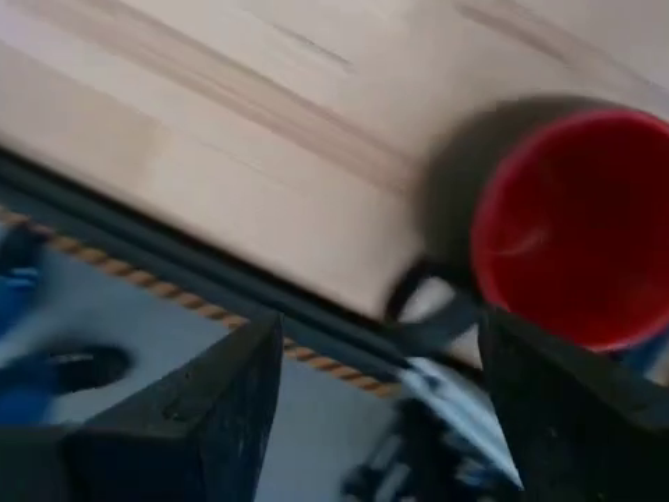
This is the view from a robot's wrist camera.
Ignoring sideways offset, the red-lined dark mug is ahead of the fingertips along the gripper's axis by 143 mm.
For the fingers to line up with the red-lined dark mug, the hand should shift 116 mm right.
